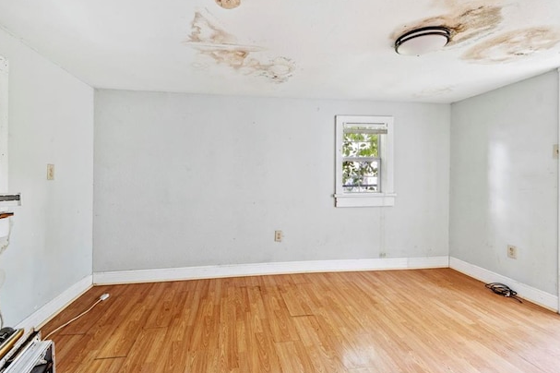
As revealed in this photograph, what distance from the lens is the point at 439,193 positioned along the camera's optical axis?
360 cm

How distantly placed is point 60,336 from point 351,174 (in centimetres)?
334

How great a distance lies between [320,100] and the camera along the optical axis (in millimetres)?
3339

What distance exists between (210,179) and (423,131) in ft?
9.53

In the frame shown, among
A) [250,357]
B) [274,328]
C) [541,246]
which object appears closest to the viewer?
[250,357]

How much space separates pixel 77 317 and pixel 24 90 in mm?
1889

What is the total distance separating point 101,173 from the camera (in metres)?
2.90

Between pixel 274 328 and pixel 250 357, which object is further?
pixel 274 328

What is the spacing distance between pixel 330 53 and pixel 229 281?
2.59m

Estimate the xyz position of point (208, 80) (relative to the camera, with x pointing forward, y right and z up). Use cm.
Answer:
(262, -73, 109)

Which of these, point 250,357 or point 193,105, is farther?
point 193,105

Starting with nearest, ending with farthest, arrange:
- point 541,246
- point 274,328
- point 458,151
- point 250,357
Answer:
1. point 250,357
2. point 274,328
3. point 541,246
4. point 458,151

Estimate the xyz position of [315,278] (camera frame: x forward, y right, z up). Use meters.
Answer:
(3.16, 0.42, -1.11)

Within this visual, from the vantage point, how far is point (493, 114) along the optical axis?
300 centimetres

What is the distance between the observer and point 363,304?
8.30ft

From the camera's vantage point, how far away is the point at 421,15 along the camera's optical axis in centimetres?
154

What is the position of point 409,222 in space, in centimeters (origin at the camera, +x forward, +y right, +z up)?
(356, 175, -49)

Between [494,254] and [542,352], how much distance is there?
1.34 meters

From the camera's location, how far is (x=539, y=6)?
1487mm

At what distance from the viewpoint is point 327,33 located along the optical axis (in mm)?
1739

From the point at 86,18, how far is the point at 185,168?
1733mm

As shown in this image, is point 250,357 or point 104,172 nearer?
point 250,357

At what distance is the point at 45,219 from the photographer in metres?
2.13
